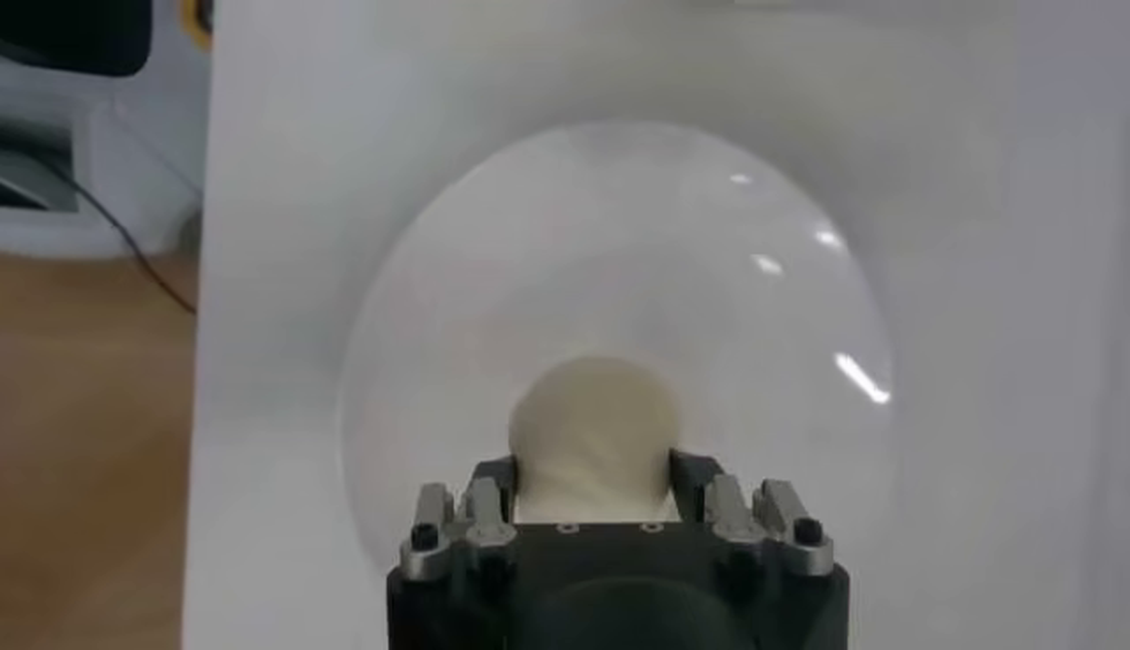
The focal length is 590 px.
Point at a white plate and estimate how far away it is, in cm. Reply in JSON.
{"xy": [424, 301], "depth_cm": 29.3}
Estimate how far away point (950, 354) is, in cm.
39.2
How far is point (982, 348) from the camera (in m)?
0.398
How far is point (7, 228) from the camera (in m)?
0.772
